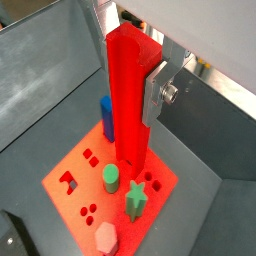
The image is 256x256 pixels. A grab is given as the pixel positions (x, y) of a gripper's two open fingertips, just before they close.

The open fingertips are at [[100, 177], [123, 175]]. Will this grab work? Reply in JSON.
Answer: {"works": true}

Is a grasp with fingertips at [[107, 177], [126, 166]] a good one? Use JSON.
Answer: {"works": false, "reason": "finger_hits_object"}

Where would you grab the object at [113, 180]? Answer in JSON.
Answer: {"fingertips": [[100, 196], [120, 166]]}

